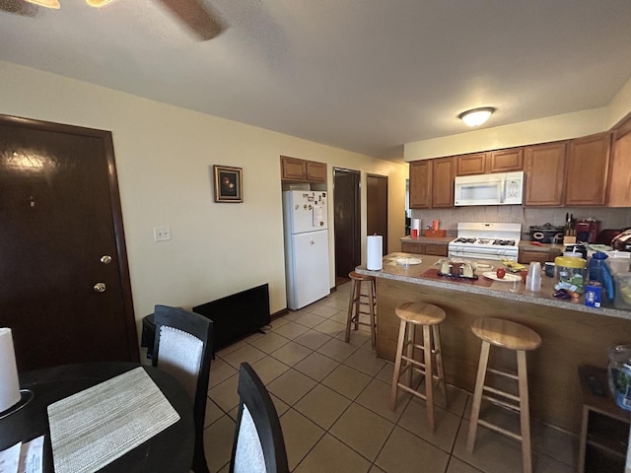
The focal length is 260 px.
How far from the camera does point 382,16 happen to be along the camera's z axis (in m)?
1.29

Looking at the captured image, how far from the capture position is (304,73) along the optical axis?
1.80 m

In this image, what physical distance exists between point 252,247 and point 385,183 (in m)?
3.46

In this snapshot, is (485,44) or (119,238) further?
(119,238)

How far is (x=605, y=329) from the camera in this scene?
148cm

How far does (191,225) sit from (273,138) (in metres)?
1.43

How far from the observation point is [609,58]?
5.72 feet

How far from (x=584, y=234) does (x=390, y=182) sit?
10.4ft

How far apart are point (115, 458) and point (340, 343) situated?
85.5 inches

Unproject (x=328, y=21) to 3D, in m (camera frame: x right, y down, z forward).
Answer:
(0.07, -1.08, 1.31)

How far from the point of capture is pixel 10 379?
0.96 meters

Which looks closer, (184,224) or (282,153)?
(184,224)

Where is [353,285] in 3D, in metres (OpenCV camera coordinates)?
(0.39, 0.50, 2.68)

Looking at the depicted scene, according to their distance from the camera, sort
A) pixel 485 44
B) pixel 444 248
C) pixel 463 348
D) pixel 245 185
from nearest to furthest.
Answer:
pixel 485 44
pixel 463 348
pixel 245 185
pixel 444 248

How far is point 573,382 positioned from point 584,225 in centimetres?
228

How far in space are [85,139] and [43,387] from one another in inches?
63.6

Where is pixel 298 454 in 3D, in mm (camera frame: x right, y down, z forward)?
(-100, 1269, 1524)

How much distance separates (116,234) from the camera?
2.02 meters

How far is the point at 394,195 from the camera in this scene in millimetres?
5742

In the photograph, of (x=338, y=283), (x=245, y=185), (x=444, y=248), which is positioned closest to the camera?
(x=245, y=185)

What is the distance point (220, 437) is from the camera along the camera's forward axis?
166cm

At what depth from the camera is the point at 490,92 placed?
223 cm

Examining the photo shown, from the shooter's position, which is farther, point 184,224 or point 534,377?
point 184,224
